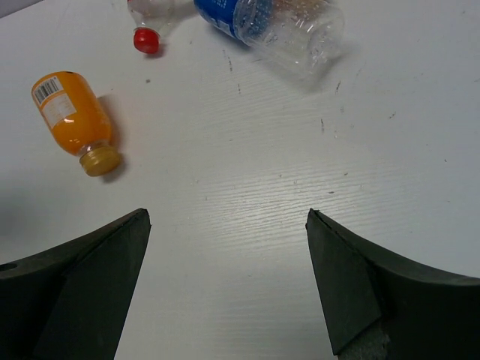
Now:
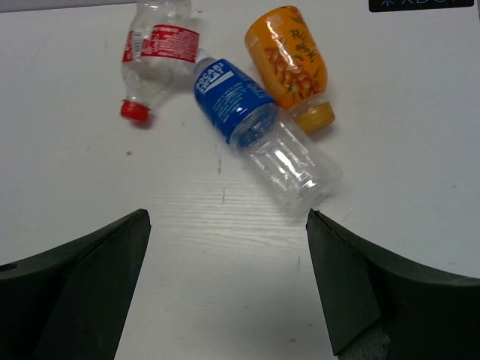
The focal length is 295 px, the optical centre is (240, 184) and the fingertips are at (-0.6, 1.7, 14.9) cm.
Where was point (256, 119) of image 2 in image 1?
[254, 1]
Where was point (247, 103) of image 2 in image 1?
out of view
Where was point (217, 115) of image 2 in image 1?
[216, 4]
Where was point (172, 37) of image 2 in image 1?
out of view
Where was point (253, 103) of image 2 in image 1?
out of view
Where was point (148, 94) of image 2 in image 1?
[155, 23]
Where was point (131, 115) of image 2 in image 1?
[143, 43]
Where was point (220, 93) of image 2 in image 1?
out of view
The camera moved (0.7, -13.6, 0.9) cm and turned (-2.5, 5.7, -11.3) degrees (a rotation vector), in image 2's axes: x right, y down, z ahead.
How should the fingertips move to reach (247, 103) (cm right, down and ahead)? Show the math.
In image 1: out of view, so can't triangulate
Depth by eye ≈ 26.9 cm
Right of the camera = (x − centre x) × depth ÷ focal length = (247 − 240) × 26.9 ÷ 295 = 0.6 cm
Down from the camera = (y − centre y) × depth ÷ focal length = (103 − 184) × 26.9 ÷ 295 = -7.4 cm
Offset = (right, down, depth) − fingertips = (0.6, -7.4, 26.9) − (-0.6, 1.7, 14.9) = (1.2, -9.1, 12.0) cm
Would closing now pinch that exact spot? no
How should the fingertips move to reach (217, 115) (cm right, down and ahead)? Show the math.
In image 1: (216, 4)
Lens distortion: small
Without the rotation = (216, 4) rotated by (2.5, -5.7, 11.3) degrees = (224, -20)
Parallax in y = -20 − 115 = -135 px
Pixels from centre = -20 − 184 = -204 px
Depth = (focal length × move down − pixels from centre × move ahead) ÷ parallax = (295 × (-13.6) − (-204) × 0.9) ÷ (-135) = (-4012 − (-183.6)) ÷ (-135) = -3828.4 ÷ (-135) = 28.4 cm
Right of the camera = (x − centre x) × depth ÷ focal length = (217 − 240) × 28.4 ÷ 295 = -2.2 cm
Down from the camera = (y − centre y) × depth ÷ focal length = (115 − 184) × 28.4 ÷ 295 = -6.6 cm
Offset = (right, down, depth) − fingertips = (-2.2, -6.6, 28.4) − (-0.6, 1.7, 14.9) = (-1.6, -8.3, 13.5) cm
Would closing now pinch that exact spot? no
